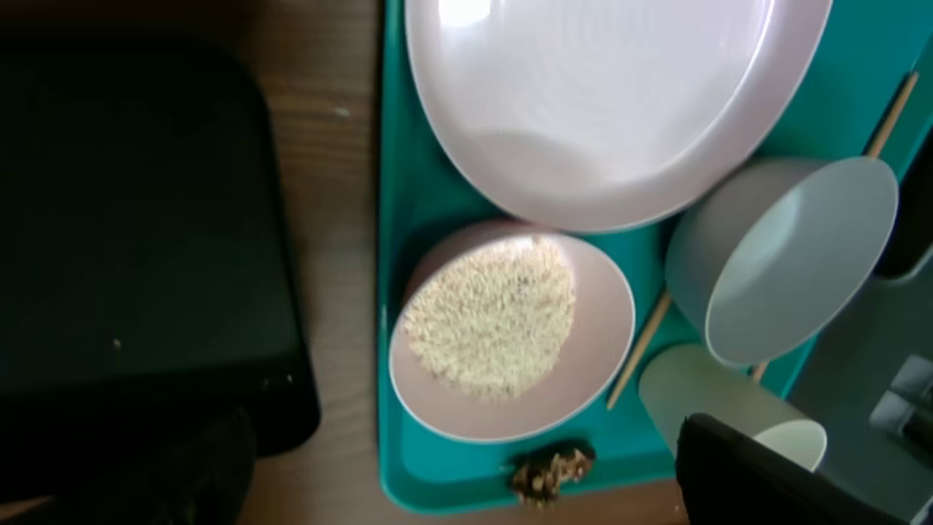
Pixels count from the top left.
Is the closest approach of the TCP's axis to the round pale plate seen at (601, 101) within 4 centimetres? no
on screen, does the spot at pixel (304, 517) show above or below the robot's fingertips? In the picture, the spot at pixel (304, 517) is below the robot's fingertips.
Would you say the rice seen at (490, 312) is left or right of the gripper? Right.
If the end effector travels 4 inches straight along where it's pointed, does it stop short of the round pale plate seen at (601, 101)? yes
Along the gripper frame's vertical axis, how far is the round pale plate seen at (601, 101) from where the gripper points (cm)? Shift 4.3 centimetres up.
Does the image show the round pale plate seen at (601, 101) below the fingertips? No.
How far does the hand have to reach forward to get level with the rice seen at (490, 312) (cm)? 14.1 centimetres more.
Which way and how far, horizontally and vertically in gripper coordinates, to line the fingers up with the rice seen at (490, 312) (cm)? Move 1.2 centimetres right and 6.0 centimetres down.
